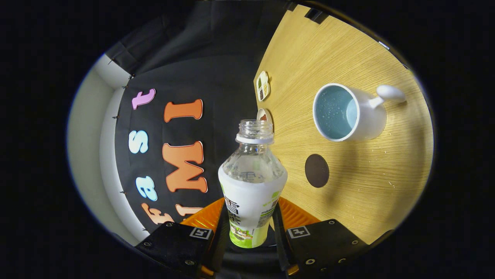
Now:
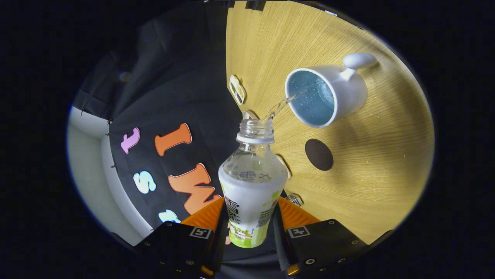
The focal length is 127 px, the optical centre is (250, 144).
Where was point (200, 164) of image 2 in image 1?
[199, 142]
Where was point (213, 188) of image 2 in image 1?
[202, 169]
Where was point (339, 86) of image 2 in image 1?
[364, 111]
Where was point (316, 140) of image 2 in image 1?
[320, 156]
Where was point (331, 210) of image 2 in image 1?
hidden
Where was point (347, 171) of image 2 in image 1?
[336, 193]
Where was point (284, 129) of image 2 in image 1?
[293, 137]
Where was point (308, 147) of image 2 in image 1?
[309, 161]
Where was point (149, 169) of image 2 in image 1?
[149, 130]
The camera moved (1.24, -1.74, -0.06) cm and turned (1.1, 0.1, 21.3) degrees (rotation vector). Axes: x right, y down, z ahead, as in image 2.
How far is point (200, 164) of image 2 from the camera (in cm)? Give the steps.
Match in image 1: (199, 142)
Lens distortion: small
Without the rotation = (199, 142) rotated by (-1.1, -0.1, -21.3) degrees = (202, 163)
Shift in x = 202 - 200 = 2 px, too small to triangulate
Depth by eye ≈ 77.0 cm
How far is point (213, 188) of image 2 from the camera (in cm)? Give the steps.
Match in image 1: (202, 169)
Lens distortion: too large to triangulate
Depth by eye ≈ 74.7 cm
